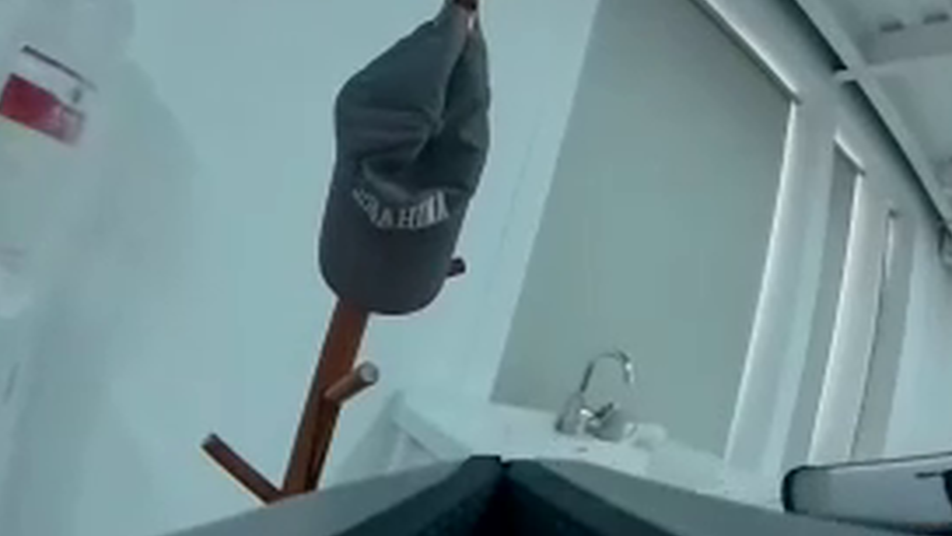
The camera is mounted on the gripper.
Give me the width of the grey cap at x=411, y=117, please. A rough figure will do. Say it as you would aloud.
twelve centimetres
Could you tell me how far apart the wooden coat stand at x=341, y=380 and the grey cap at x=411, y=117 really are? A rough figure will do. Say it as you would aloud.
twenty-two centimetres
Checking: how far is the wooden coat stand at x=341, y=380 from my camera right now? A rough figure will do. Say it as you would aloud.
forty-two centimetres
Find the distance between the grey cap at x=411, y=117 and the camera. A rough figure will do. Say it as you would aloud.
forty centimetres
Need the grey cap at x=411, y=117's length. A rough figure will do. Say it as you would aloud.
twenty-five centimetres
